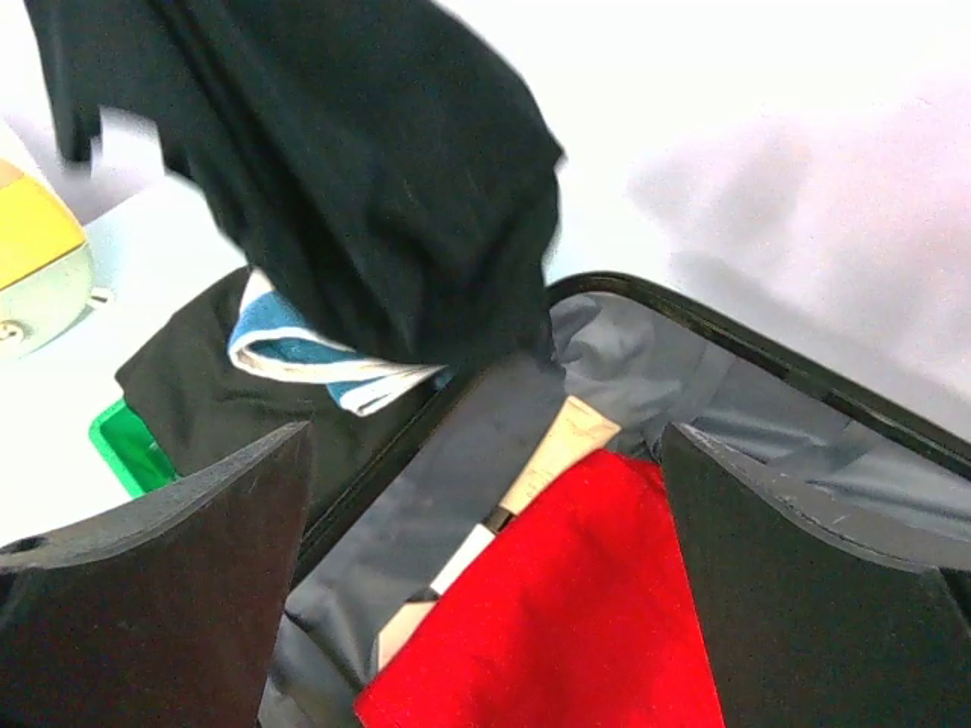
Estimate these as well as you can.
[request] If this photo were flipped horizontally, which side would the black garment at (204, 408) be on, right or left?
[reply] right
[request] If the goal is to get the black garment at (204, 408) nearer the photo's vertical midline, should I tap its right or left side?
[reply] left
